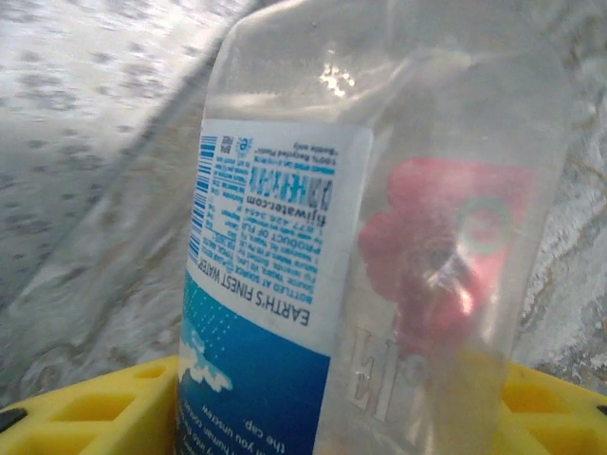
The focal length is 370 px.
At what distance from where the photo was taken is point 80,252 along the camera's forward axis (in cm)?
44.5

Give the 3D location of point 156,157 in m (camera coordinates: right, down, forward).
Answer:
(-0.164, -0.078, 0.409)

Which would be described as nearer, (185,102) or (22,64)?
(22,64)

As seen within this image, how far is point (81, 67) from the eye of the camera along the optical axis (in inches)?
13.54

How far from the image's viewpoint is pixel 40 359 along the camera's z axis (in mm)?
447

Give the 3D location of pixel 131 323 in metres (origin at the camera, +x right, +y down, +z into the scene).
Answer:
(-0.182, 0.101, 0.387)

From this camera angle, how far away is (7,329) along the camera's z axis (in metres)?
0.49

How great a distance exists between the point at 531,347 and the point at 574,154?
0.410ft

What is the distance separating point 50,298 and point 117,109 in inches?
9.90

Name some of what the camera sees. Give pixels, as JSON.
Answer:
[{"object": "clear blue-labelled water bottle", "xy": [285, 313]}]

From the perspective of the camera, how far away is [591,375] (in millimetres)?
213

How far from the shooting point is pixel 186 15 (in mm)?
359

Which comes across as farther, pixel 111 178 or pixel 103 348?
pixel 111 178

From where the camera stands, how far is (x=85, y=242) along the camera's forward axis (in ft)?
1.45

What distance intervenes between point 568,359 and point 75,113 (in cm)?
46.5

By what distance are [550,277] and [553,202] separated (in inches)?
1.88

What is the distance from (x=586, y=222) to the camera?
0.23 m
